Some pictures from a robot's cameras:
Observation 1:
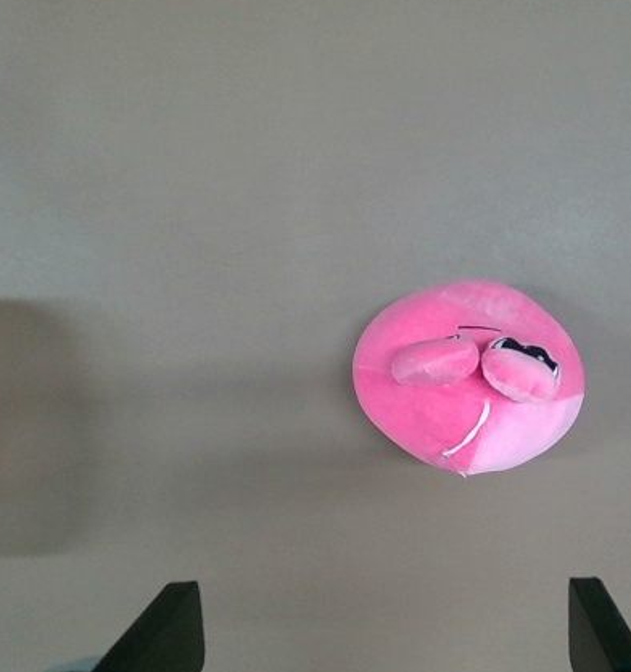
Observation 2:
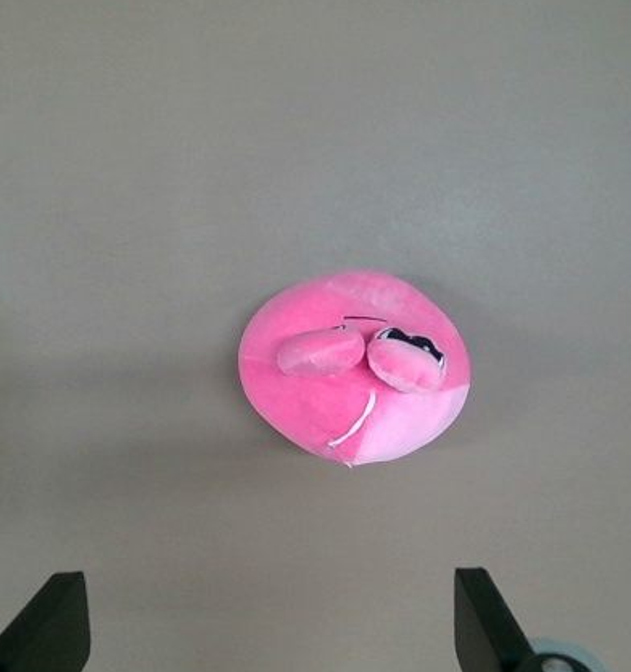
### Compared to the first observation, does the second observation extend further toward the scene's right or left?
Right

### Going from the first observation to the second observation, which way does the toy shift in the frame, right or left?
Left

